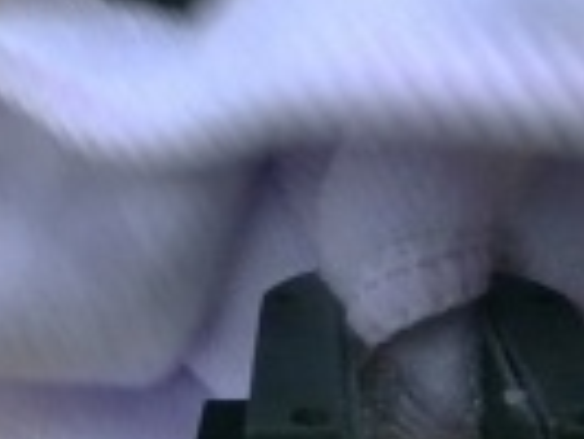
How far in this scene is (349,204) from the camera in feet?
0.299

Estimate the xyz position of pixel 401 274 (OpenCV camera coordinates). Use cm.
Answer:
(1.1, 0.5, 9.1)

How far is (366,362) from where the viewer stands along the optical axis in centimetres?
9.3

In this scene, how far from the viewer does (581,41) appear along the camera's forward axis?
0.253ft

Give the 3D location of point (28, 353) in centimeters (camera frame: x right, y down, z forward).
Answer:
(-2.8, 1.5, 10.4)

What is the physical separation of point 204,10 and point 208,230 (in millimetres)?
24

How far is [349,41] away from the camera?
0.317 feet

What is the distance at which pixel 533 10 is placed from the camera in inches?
3.07

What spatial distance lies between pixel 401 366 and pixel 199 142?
0.031 metres

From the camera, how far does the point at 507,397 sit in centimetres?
7.9

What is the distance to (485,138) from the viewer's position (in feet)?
0.258

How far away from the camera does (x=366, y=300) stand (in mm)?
92

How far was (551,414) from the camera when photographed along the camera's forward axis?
7.3cm

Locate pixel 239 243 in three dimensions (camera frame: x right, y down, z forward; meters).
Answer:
(-0.006, 0.003, 0.105)
